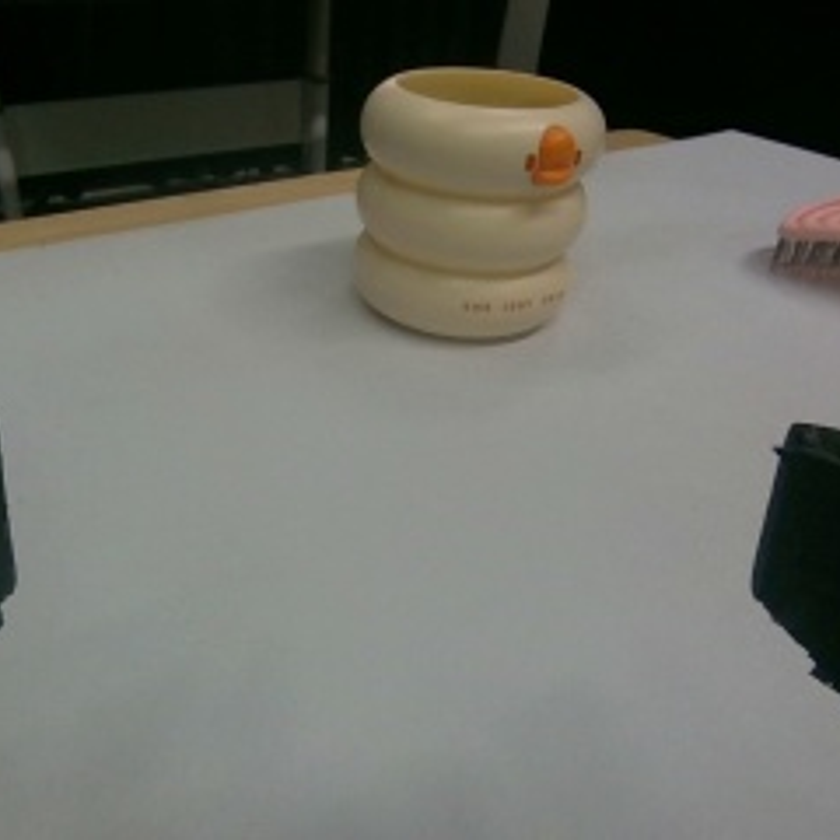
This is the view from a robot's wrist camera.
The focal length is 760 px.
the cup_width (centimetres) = 9.6
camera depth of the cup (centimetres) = 29.4
